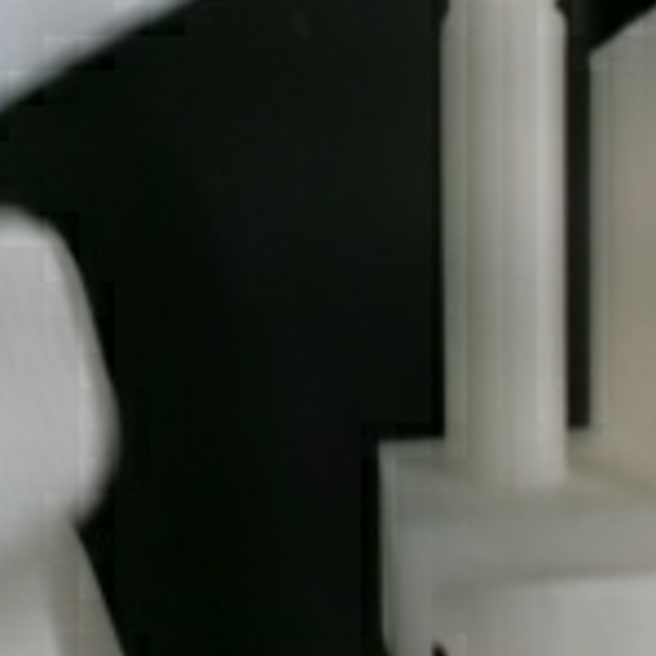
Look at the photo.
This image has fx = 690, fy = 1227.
From the viewpoint of this photo, the surface at [138, 41] is 5.8 inches away.
The depth of the surface at [178, 77] is 5.8 inches.
The picture puts the surface at [376, 358] at a depth of 5.9 inches.
Looking through the camera, the surface at [46, 15] is about 5.8 inches away.
